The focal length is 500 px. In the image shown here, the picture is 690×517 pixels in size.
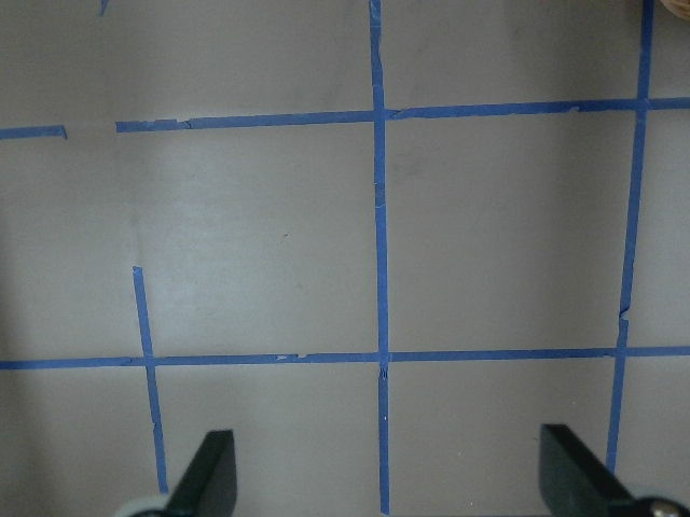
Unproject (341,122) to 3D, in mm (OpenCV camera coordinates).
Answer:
(-6, -126, 464)

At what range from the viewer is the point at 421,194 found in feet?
1.558

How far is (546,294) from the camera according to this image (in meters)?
0.491

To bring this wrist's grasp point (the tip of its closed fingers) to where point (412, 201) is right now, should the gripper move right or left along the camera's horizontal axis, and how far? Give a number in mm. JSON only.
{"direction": "right", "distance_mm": 50}

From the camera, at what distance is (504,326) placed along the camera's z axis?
500 millimetres

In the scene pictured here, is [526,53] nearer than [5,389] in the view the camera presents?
Yes

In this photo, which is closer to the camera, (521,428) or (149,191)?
(149,191)

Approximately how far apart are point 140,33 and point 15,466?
1.612 ft

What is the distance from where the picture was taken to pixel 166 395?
534 millimetres

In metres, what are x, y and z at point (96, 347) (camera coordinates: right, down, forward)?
(-0.263, 0.093, 0.525)

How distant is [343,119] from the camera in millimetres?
463

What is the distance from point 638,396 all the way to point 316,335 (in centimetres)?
33.5

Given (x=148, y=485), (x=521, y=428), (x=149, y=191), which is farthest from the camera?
(x=148, y=485)

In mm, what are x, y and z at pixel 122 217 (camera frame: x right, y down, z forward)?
(-221, -41, 493)

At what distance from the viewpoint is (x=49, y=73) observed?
1.528ft

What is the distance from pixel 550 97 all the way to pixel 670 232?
6.81 inches

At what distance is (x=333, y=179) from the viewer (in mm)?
475

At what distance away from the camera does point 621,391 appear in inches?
20.07

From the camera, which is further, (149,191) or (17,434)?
(17,434)

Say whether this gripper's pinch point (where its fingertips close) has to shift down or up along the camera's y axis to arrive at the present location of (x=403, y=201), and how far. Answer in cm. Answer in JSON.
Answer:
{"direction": "up", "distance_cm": 11.2}

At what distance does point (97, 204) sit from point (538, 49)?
437 mm

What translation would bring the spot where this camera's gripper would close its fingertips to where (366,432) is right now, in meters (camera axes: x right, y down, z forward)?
(0.008, 0.127, 0.372)

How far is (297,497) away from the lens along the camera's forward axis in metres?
0.554

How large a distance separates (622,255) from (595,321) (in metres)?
0.069

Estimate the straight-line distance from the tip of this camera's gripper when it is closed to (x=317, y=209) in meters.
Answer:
0.341

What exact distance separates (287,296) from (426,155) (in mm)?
193

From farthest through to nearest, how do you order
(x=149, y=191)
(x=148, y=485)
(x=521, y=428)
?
(x=148, y=485), (x=521, y=428), (x=149, y=191)
